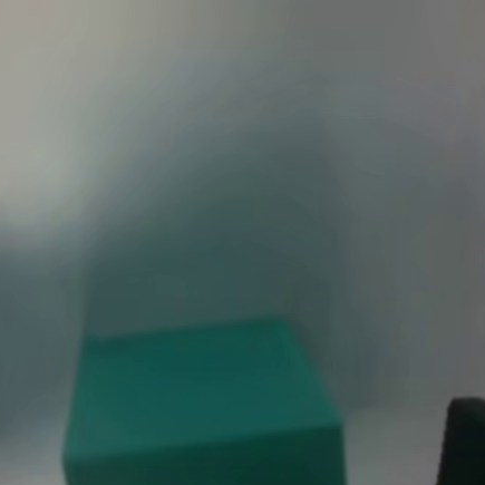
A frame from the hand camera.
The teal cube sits 2.0 centimeters from the gripper's fingertips.
